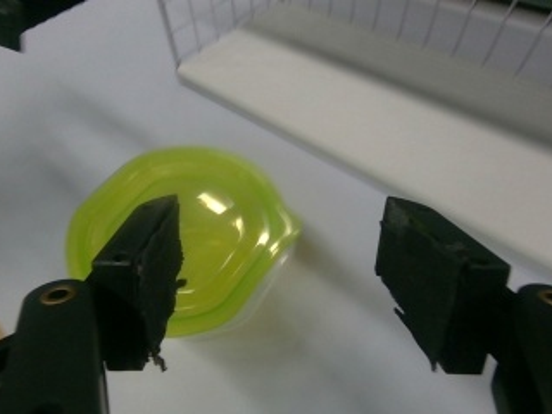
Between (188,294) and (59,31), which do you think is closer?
(188,294)

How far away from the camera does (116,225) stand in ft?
0.615

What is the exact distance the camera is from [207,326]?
149 millimetres

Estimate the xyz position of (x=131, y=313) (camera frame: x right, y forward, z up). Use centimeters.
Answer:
(-2.8, 7.0, -2.1)

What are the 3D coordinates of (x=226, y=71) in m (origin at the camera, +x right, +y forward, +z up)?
(-0.044, 0.330, 0.120)

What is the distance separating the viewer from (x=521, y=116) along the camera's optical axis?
28.4 cm

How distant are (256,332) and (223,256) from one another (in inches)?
2.37

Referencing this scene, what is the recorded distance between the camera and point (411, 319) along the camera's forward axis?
0.291ft

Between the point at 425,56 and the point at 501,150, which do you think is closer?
the point at 501,150

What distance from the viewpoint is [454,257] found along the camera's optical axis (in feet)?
0.241

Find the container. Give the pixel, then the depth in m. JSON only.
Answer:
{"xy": [223, 225], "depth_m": 0.185}

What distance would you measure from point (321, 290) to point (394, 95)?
17.1cm

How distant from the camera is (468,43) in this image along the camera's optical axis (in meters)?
0.341

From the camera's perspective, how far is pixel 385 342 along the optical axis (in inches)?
8.10

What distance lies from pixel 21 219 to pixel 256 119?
0.192 meters

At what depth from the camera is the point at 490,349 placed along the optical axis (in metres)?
0.076

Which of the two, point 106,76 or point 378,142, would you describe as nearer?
point 378,142

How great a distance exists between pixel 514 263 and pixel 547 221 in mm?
31
